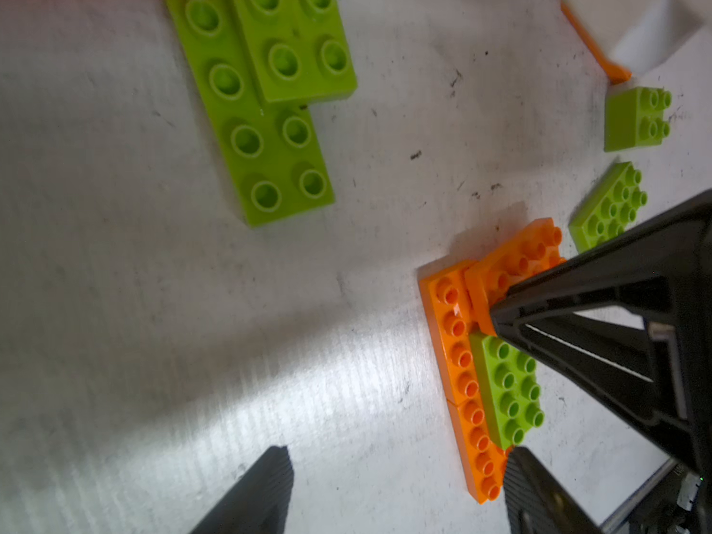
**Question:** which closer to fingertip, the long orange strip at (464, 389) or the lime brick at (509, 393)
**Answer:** the long orange strip

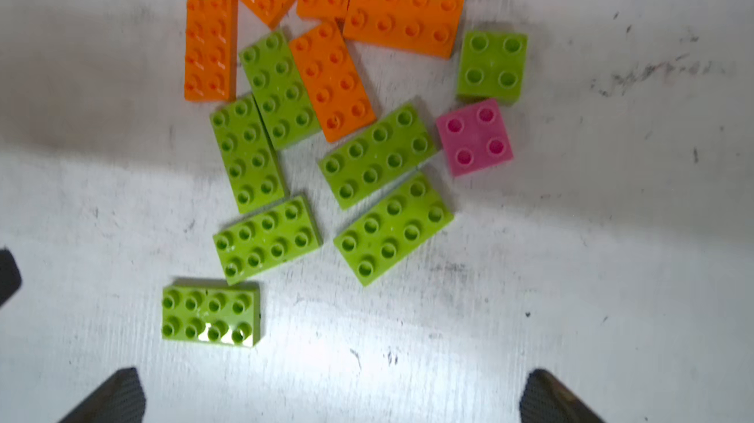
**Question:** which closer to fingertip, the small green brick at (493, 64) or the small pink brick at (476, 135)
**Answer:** the small pink brick

